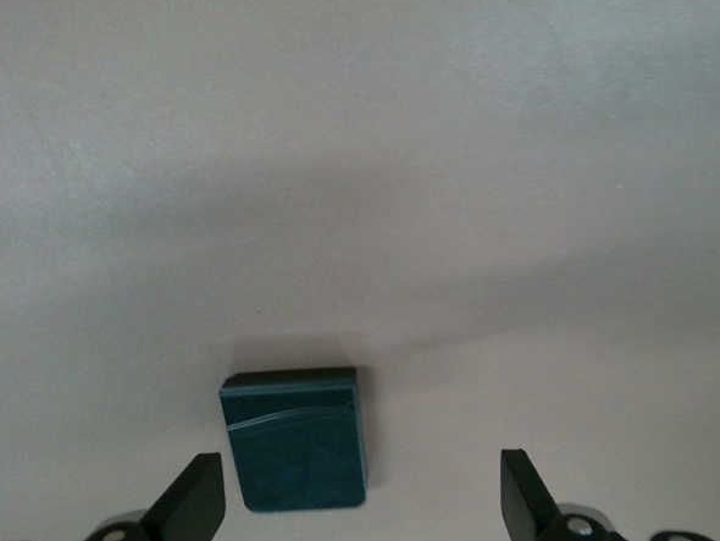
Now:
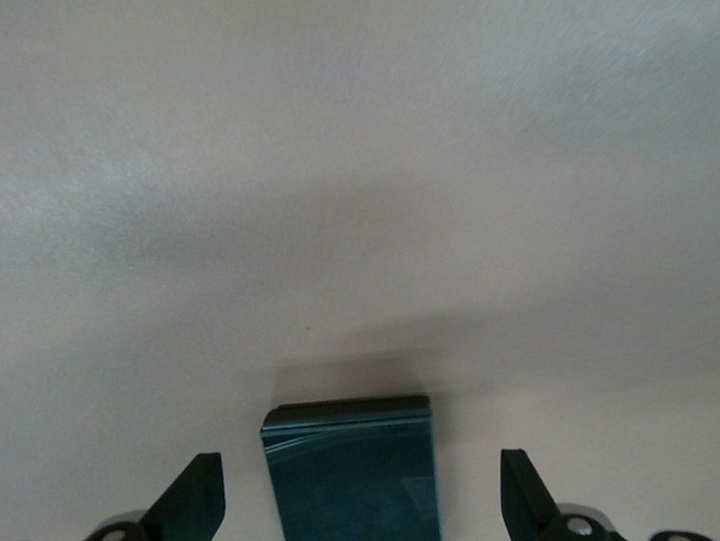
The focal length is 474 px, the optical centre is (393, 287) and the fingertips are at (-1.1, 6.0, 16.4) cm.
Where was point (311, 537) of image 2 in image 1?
[260, 479]
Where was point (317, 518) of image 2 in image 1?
[265, 464]
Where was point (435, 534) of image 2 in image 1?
[358, 477]
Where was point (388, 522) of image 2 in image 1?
[320, 466]
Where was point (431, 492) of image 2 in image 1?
[355, 443]
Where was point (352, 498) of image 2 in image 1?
[292, 448]
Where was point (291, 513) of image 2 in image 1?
[242, 459]
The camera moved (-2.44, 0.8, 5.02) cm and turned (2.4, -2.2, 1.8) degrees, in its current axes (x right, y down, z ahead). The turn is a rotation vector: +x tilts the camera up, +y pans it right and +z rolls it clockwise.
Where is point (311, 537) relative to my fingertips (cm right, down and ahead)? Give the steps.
Same point in image 1: (260, 479)
Lens distortion: small
Corrected for the turn = (260, 479) rotated by (-2.4, 2.2, -1.8) degrees = (284, 504)
Shift in y = 504 - 537 = -33 px
Pixels from centre = 504 - 287 = 217 px
Depth = (focal length · move down - pixels from centre · move ahead) / shift = (474 · 0.8 - 217 · 5.02) / (-33) = (379.2 - 1089.34) / (-33) = -710.14 / (-33) = 21.5 cm
Right of the camera ≈ -3.7 cm
Down from the camera ≈ 11.5 cm
From the fingertips = (right, down, depth) - fingertips = (-3.7, 11.5, 21.5) - (-1.1, 6.0, 16.4) = (-2.6, 5.5, 5.1) cm
Between the fingers? no
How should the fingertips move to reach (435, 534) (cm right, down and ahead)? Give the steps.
Same point in image 1: (358, 477)
Lens distortion: small
Corrected for the turn = (358, 477) rotated by (-2.4, 2.2, -1.8) degrees = (382, 501)
Shift in x = 382 - 435 = -53 px
Pixels from centre = 382 - 393 = -11 px
Depth = (focal length · move right - pixels from centre · move ahead) / shift = (474 · (-2.44) - (-11) · 5.02) / (-53) = (-1156.56 - (-55.22)) / (-53) = -1101.34 / (-53) = 20.8 cm
Right of the camera = (x - centre x) · depth / focal length = (435 - 393) · 20.8 / 474 = 1.8 cm
Down from the camera = (y - centre y) · depth / focal length = (534 - 287) · 20.8 / 474 = 10.8 cm
From the fingertips = (right, down, depth) - fingertips = (1.8, 10.8, 20.8) - (-1.1, 6.0, 16.4) = (2.9, 4.8, 4.4) cm
Between the fingers? no
